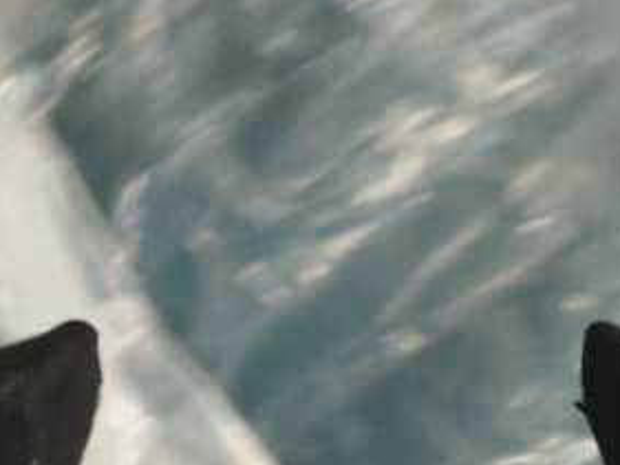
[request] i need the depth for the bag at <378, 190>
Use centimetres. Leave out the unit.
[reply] 29.8
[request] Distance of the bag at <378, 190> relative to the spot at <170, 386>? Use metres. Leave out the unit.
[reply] 0.064
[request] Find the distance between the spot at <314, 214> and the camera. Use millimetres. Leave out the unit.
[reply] 289
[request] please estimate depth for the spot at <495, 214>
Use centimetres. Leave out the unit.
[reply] 31.4
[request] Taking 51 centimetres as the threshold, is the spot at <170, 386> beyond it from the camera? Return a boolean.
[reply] false
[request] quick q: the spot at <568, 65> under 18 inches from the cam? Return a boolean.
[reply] true
